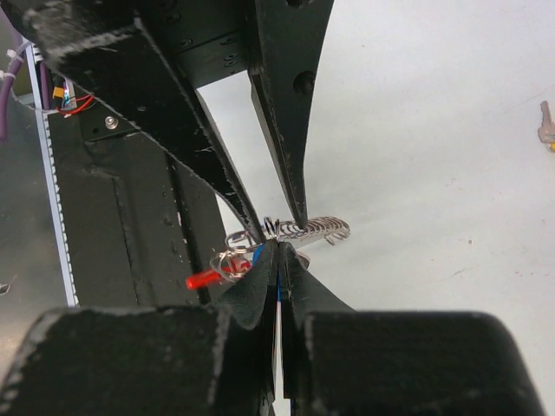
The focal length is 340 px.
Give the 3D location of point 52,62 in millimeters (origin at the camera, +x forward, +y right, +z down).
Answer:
(70, -48, -31)

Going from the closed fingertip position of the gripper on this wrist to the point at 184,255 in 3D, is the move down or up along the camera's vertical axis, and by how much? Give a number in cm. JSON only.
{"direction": "down", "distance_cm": 3.0}

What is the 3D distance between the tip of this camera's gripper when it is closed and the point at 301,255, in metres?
0.202

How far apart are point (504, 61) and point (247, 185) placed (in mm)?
343

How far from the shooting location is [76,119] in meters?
0.372

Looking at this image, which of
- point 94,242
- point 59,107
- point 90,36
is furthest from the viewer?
point 59,107

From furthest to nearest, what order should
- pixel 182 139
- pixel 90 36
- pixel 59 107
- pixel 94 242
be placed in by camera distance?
pixel 59 107
pixel 94 242
pixel 182 139
pixel 90 36

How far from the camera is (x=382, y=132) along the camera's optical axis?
381 mm

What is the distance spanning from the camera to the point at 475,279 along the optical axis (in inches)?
13.79

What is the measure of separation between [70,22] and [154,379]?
7.2cm

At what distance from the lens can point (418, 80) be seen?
39.5cm

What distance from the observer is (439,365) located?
0.031m

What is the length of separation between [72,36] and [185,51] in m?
0.050

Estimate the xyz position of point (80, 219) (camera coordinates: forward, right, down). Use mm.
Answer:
(350, -209, 10)

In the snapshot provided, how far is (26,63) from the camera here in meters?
0.389

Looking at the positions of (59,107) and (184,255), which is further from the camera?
(59,107)

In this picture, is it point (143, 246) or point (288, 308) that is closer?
point (288, 308)

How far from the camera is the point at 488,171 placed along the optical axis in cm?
37.4

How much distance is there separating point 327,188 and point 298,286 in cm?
28.0

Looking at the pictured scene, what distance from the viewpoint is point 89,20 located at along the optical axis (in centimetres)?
6.8

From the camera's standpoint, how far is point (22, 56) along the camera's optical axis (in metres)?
0.390

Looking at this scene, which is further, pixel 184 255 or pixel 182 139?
pixel 184 255

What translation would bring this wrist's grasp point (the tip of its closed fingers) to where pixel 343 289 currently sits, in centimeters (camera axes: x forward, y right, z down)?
(19.6, 6.5, 6.4)

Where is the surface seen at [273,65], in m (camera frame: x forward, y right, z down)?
(0.099, -0.002, -0.042)

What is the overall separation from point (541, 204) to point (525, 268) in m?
0.075

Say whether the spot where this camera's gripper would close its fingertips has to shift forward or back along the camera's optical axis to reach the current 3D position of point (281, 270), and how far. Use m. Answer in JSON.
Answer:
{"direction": "back", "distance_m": 0.042}

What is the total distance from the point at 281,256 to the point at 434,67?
38.0 cm
